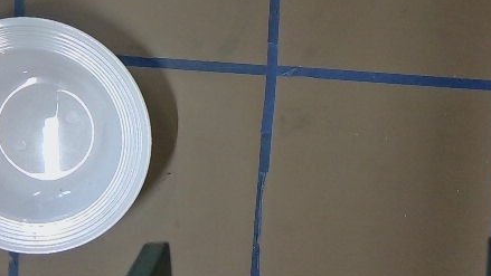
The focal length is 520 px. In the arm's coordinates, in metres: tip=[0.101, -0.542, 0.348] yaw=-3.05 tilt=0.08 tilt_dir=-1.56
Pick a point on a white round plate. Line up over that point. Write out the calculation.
White round plate: at (34, 135)
Where the gripper would land: (299, 111)
Error right in the picture ≈ -0.259 m
Error up in the picture ≈ -0.017 m
Picture right, in the arm's axes = (cos(yaw), sin(yaw)) = (cos(-3.05), sin(-3.05)) = (-0.996, -0.091)
Picture up, in the arm's axes = (-sin(yaw), cos(yaw)) = (0.091, -0.996)
Move = error right × picture right + error up × picture up = -0.259 × (-0.996, -0.091) + (-0.017) × (0.091, -0.996) = (0.256, 0.041) m
Target = tip + move = (0.101, -0.542) + (0.256, 0.041) = (0.357, -0.501) m
Distance to move = √(0.256² + 0.041²) = 0.259 m
Lined up already (within 0.02 m)? 0.259 ≥ 0.02, so no
